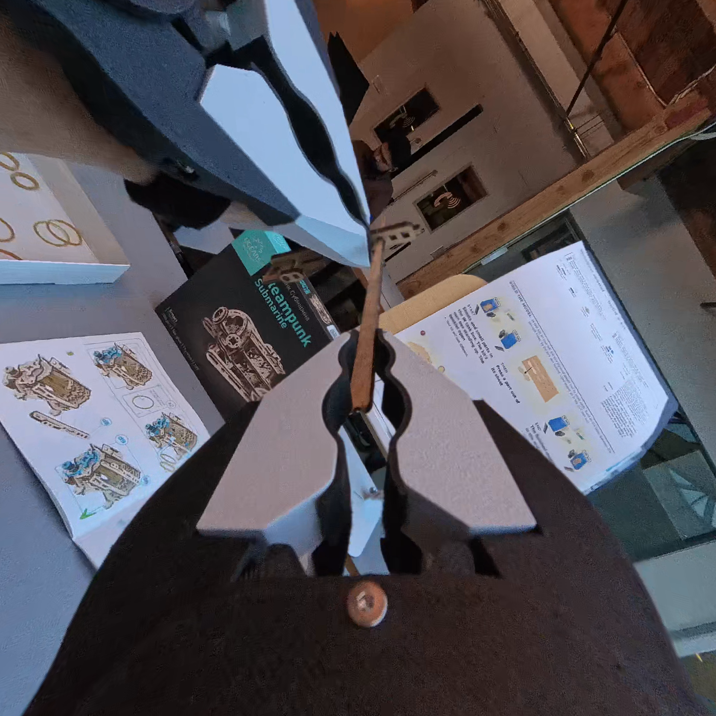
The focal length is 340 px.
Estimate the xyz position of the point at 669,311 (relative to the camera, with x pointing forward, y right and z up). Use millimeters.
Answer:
(3272, 3104, 453)

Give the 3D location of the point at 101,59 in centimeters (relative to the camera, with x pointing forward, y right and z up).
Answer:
(7.1, -4.9, 5.8)

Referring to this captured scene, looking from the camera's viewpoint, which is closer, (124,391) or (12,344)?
(12,344)

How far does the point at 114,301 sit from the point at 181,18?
0.359m

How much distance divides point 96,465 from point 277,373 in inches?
6.61

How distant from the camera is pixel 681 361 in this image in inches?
129.49

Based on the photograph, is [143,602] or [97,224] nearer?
[143,602]

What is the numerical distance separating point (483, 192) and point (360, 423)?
4.196 m

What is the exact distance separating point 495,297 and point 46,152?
0.441 meters

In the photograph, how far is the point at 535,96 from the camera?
12.834ft

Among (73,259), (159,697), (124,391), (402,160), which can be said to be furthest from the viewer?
(402,160)

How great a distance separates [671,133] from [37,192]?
124.26 inches

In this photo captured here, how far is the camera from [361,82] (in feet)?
5.464

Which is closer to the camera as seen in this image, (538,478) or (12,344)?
(538,478)

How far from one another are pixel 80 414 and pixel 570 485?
34.5 cm

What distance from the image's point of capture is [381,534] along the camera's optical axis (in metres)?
0.571

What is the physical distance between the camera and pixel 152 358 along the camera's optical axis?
1.221 feet

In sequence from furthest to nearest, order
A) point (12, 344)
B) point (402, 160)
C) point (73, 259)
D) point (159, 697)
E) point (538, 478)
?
point (402, 160) → point (73, 259) → point (12, 344) → point (538, 478) → point (159, 697)

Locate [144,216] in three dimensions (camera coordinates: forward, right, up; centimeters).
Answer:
(48.1, -28.5, 18.8)

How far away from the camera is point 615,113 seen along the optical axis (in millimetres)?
3301

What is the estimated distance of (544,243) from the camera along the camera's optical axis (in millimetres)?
3895

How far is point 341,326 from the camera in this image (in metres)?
2.961

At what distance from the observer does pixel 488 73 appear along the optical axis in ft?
13.243
